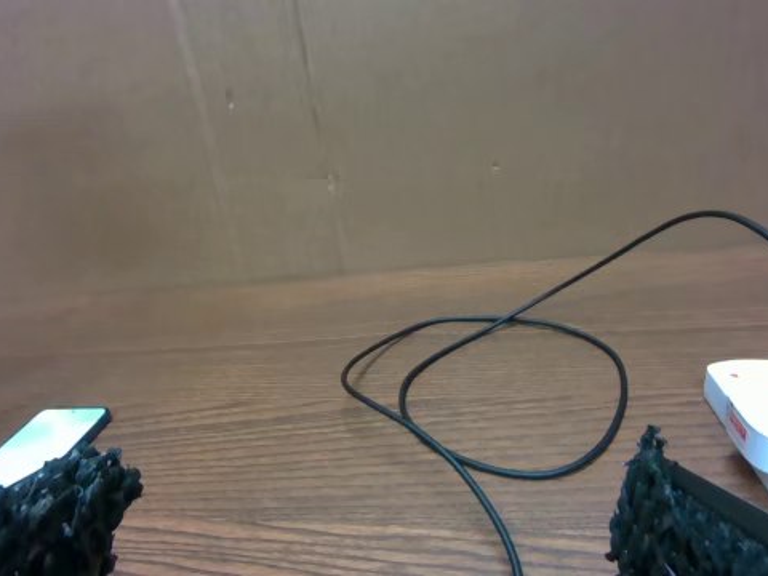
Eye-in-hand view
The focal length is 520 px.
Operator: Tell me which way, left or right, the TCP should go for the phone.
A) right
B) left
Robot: B)
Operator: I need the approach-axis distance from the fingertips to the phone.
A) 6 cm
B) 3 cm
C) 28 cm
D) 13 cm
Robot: C)
